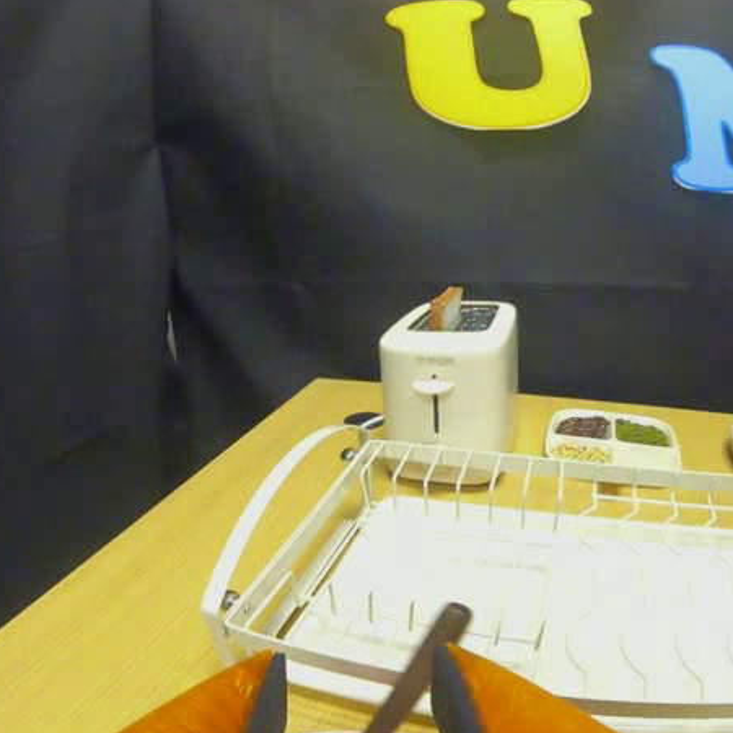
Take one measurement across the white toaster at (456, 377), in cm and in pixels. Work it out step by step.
Real size ≈ 13.0 cm
Edges: (381, 377), (517, 377)
Size in pixels = 517 − 381 = 136 px
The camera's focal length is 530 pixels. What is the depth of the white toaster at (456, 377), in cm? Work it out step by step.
Distance from the camera = focal length × real size / size in pixels = 530 × 13.0 / 136 = 50.7 cm
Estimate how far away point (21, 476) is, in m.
0.709
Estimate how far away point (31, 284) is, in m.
0.658
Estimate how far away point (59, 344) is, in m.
0.727
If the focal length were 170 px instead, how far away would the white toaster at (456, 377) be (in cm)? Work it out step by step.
Distance from the camera = focal length × real size / size in pixels = 170 × 13.0 / 136 = 16.2 cm
